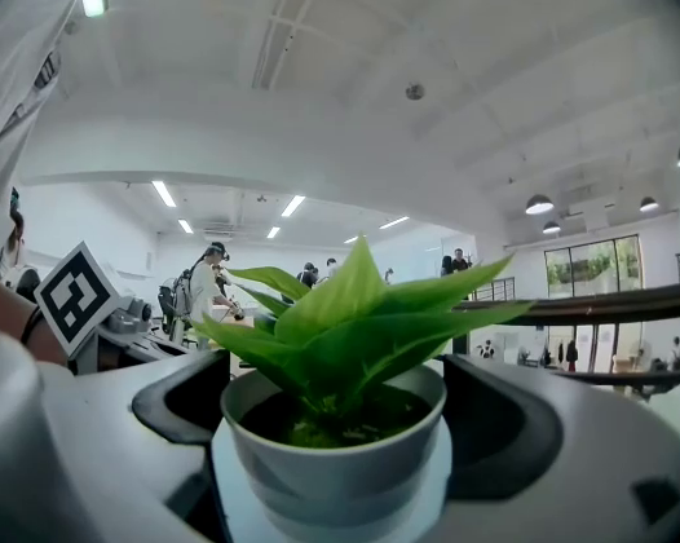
How far back from the lens is the surface at (175, 166)? ~1.31 metres
How far into the scene is the surface at (396, 120), counting from the camera? ~2.61 metres
Please compare the surface at (447, 211) and the surface at (352, 153) and say which is nearer to the camera. the surface at (352, 153)
Q: distance between the surface at (365, 148) and the surface at (175, 166)? ~2.31 metres
Which has the lower depth value, the surface at (323, 182) or the surface at (498, 212)? the surface at (323, 182)
Camera distance of the surface at (365, 148)? ~2.42 metres
